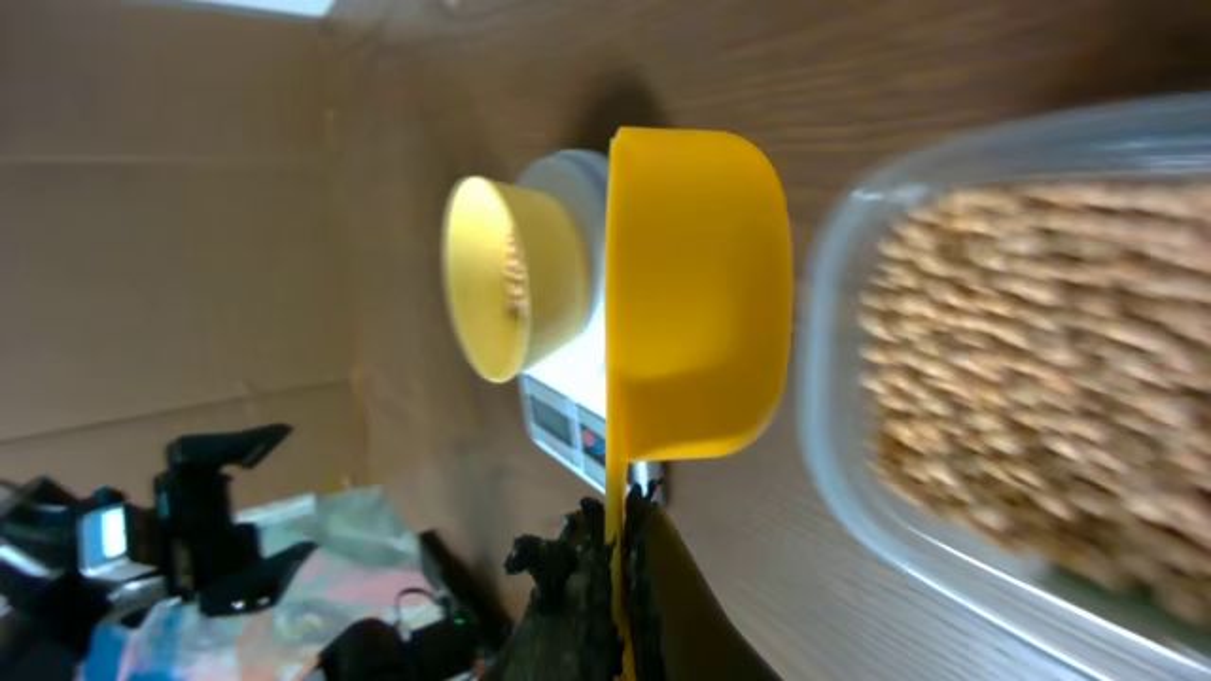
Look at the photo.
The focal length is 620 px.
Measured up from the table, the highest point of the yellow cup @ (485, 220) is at 9 cm.
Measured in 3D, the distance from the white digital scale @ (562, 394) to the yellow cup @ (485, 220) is 13 cm.
